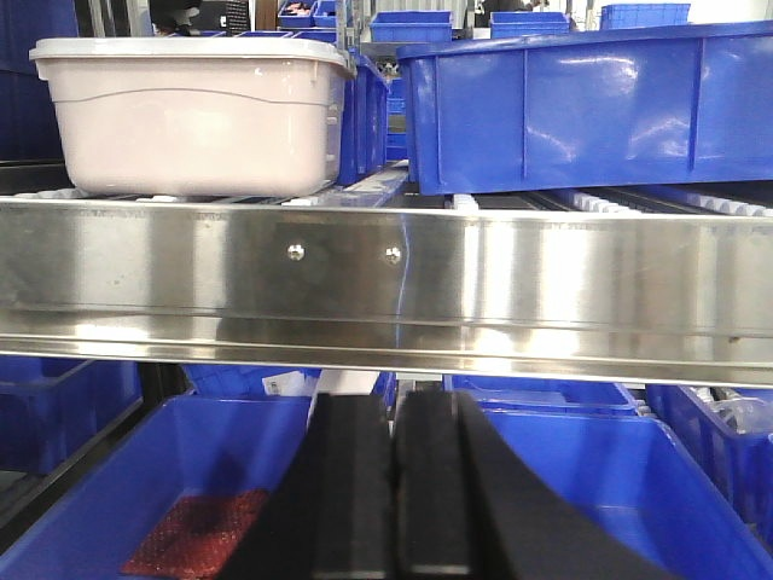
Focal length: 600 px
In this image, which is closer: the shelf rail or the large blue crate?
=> shelf rail
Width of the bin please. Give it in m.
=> 0.157
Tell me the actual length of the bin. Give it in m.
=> 0.283
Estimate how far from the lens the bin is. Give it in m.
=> 0.592
